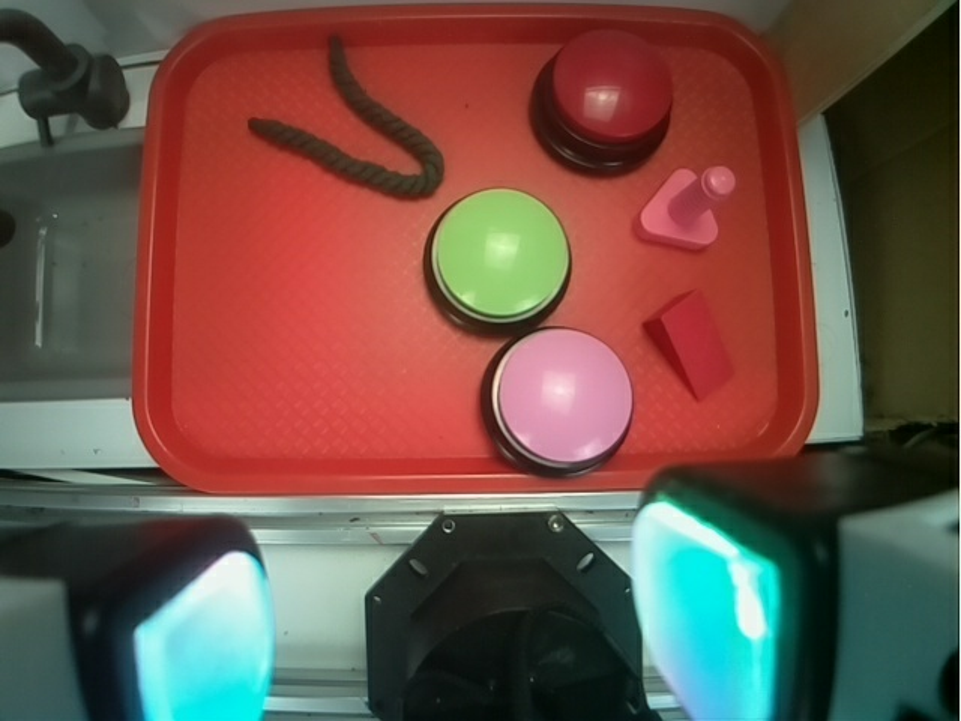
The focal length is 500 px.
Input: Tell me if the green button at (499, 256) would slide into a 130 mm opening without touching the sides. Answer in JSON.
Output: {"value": true}
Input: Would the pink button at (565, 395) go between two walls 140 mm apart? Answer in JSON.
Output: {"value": true}
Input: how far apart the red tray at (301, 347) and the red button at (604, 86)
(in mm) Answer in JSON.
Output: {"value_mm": 235}
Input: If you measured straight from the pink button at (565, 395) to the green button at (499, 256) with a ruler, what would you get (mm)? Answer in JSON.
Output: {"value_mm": 83}
